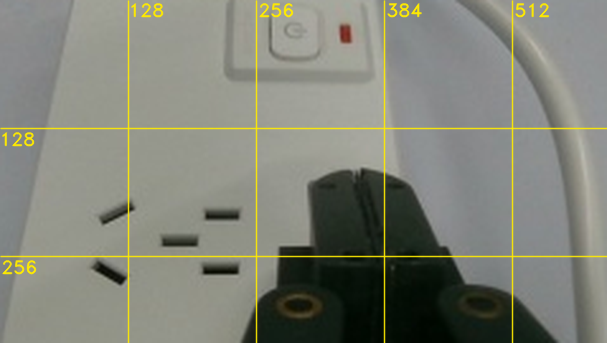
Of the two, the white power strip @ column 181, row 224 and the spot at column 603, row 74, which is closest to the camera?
The closer one is the white power strip @ column 181, row 224.

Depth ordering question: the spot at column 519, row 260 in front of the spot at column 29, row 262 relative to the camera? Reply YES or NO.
NO

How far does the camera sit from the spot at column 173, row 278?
That's 0.116 metres.

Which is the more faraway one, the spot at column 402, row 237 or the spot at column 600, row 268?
It's the spot at column 600, row 268.

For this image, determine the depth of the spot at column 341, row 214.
Roughly 0.091 metres.

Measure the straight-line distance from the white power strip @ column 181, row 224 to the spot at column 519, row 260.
~0.092 metres

